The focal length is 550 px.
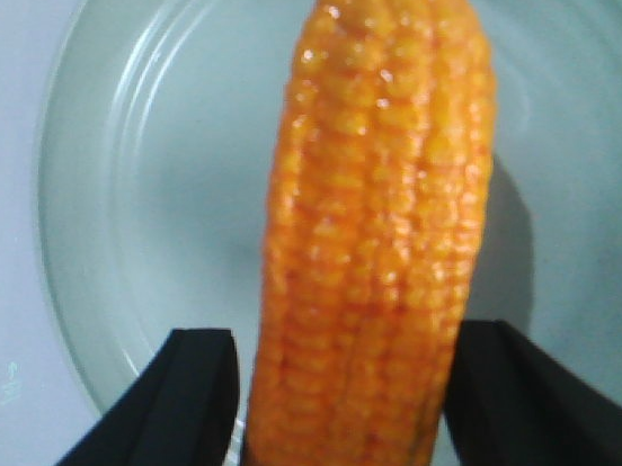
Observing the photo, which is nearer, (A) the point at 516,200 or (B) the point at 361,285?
(B) the point at 361,285

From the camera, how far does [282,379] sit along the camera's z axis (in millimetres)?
106

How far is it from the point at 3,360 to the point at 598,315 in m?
0.219

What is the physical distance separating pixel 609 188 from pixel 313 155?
3.06 inches

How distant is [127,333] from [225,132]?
0.242ft

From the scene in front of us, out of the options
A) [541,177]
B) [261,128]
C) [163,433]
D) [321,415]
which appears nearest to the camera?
[163,433]

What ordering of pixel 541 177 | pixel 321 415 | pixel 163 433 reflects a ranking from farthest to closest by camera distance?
pixel 541 177
pixel 321 415
pixel 163 433

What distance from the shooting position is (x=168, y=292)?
0.189 m

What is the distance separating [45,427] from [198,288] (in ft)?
0.319

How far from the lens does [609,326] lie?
0.134m

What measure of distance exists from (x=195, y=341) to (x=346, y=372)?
29 millimetres

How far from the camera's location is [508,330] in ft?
0.347

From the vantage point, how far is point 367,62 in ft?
0.315

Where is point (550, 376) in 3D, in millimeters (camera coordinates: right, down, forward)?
(38, 23, 90)

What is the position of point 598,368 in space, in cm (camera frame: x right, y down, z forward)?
(7.0, 3.3, 13.6)

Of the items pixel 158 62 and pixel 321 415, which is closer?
pixel 321 415

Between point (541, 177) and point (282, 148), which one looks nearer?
point (282, 148)

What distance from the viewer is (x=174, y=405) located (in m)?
0.089

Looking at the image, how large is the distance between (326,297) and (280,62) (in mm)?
91

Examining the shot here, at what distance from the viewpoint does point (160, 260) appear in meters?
0.189

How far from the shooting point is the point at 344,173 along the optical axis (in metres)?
0.100

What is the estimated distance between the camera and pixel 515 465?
8.1 centimetres

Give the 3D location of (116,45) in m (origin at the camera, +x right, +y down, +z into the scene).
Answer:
(-0.061, -0.059, 0.177)
